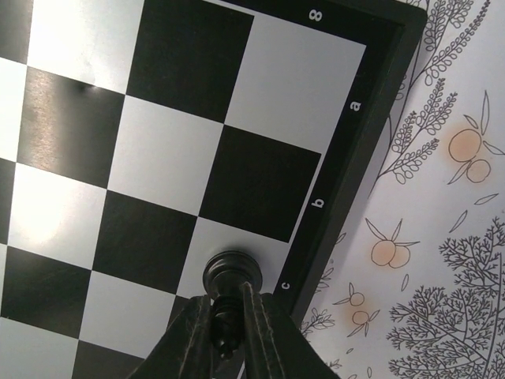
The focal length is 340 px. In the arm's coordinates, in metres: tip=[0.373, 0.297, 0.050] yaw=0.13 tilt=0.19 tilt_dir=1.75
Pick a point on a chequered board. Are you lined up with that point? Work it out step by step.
Chequered board: pixel (121, 125)
Spot straight below the gripper: (234, 313)
Error right in the image ≈ -0.036 m
Error up in the image ≈ 0.051 m
Image right, in the arm's axes = (cos(yaw), sin(yaw)) = (cos(0.13), sin(0.13)) = (0.992, 0.130)
Image up, in the arm's axes = (-sin(yaw), cos(yaw)) = (-0.130, 0.992)
Move = error right × image right + error up × image up = -0.036 × (0.992, 0.130) + 0.051 × (-0.130, 0.992) = (-0.042, 0.046) m
Target = tip + move = (0.373, 0.297) + (-0.042, 0.046) = (0.331, 0.343) m
Length of the move = √((-0.042)² + 0.046²) = 0.062 m
Lined up (within 0.02 m)? 0.062 ≥ 0.02, so no
